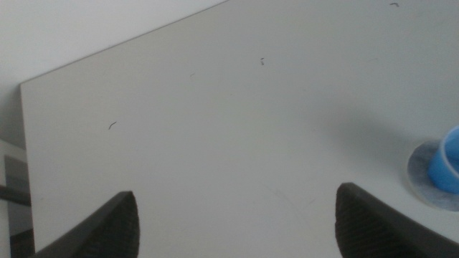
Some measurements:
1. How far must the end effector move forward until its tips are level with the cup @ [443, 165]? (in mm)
205 mm
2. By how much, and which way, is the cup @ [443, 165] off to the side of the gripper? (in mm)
224 mm right
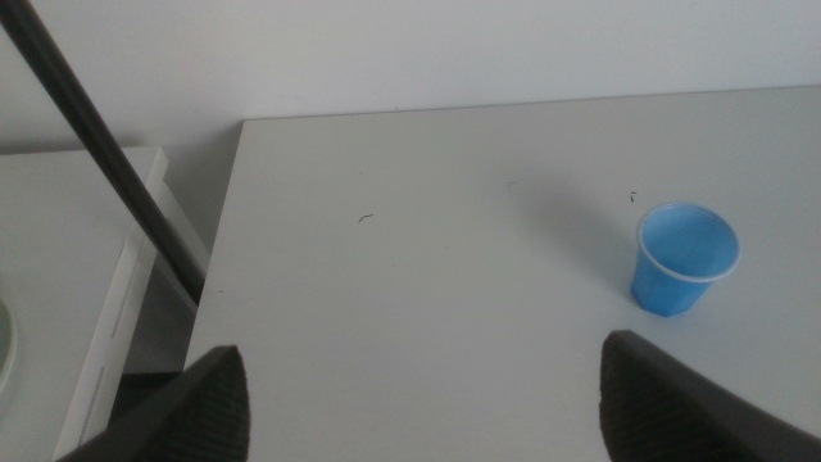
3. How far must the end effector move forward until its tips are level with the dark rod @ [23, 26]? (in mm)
250 mm
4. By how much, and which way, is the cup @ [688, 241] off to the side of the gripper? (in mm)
217 mm right
